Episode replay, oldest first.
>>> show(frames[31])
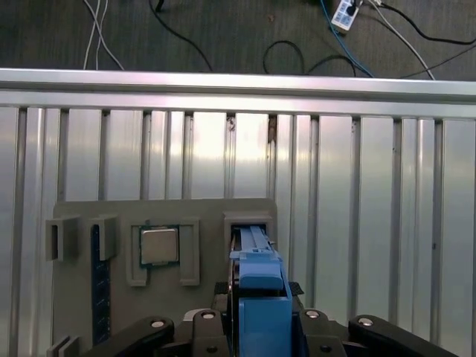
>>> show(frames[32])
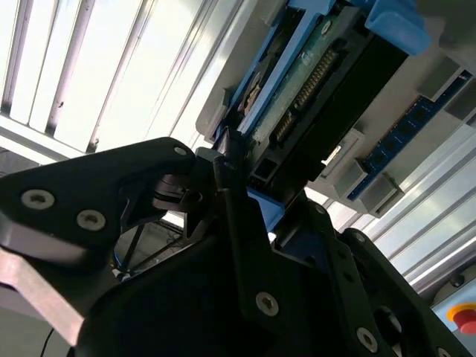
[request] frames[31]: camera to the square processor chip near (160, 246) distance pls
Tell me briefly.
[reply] Depth: 26.1 cm.
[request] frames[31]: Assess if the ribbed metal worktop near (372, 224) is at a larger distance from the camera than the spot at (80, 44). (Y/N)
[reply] N
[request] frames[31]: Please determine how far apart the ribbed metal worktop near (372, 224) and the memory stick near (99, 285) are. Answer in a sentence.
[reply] I get 25.4 cm.
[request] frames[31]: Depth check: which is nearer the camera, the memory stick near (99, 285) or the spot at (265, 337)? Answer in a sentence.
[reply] The spot at (265, 337) is closer.
